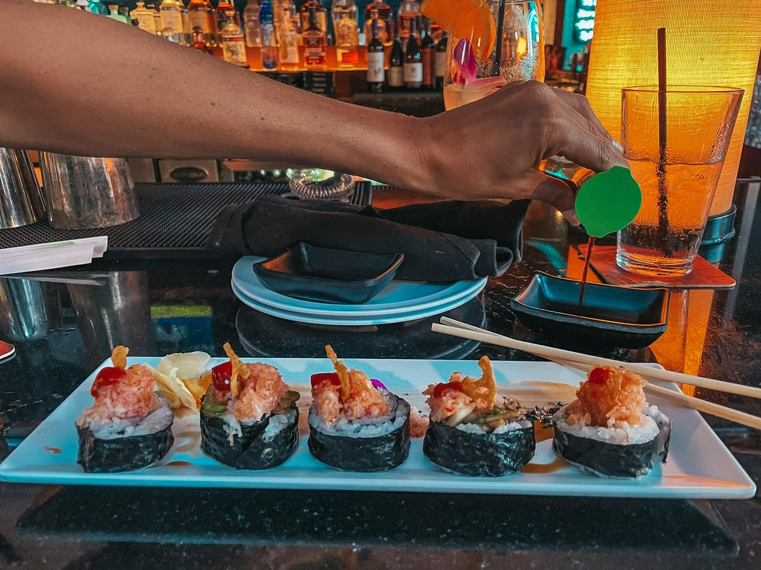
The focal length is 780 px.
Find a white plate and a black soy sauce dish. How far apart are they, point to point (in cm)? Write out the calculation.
White plate: pixel (371, 308), depth ≈ 47.9 cm
Black soy sauce dish: pixel (593, 314), depth ≈ 48.8 cm
Difference in the image plane ≈ 13.9 cm
Depth difference = 48.8 - 47.9 = 0.9 cm
Distance = √(difference in the image plane² + depth difference²) = √(13.9² + 0.9²) = 13.9 cm
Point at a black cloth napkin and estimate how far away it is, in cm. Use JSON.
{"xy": [382, 232], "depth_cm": 52.4}
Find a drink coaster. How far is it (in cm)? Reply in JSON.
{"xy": [638, 280], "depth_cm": 55.2}
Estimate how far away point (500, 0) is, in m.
0.559
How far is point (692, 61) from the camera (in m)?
0.562
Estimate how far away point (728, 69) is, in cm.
56.5
